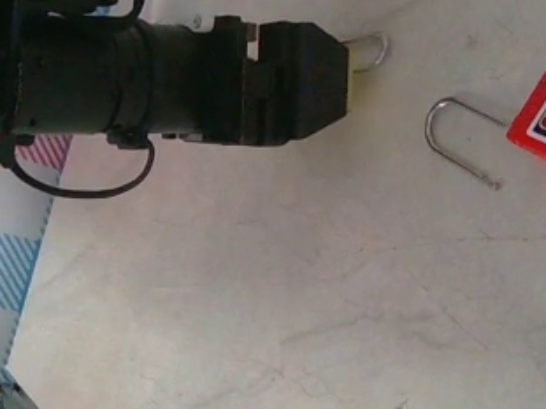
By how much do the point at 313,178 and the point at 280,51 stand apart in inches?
3.85

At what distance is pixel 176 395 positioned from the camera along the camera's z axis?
0.481 meters

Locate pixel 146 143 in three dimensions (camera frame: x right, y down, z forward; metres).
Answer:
(-0.065, -0.032, 0.352)

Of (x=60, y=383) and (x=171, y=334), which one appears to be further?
(x=60, y=383)

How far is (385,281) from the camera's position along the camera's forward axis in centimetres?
36.9

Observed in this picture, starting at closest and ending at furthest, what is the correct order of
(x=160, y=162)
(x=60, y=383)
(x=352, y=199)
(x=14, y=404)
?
(x=352, y=199), (x=160, y=162), (x=60, y=383), (x=14, y=404)

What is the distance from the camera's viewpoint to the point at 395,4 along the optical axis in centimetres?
41.6

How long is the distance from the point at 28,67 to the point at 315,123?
0.153 metres

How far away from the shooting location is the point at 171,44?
336 mm

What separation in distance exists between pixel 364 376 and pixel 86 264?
0.359 meters

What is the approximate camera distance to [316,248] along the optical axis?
16.27 inches

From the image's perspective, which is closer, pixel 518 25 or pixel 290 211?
pixel 518 25

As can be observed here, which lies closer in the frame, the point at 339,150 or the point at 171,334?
the point at 339,150

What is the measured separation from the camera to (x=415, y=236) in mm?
362

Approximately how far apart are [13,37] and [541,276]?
245mm

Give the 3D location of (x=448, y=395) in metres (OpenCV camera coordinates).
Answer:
(0.079, 0.088, 0.324)

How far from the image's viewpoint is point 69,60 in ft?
0.973

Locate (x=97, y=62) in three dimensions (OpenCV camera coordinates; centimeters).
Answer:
(-7.9, -6.4, 30.6)

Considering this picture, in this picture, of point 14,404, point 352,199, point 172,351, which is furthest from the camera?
point 14,404

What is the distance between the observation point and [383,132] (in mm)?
398

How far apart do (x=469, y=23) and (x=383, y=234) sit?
116mm

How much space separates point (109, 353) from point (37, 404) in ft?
0.468

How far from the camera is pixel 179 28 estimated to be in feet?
1.139
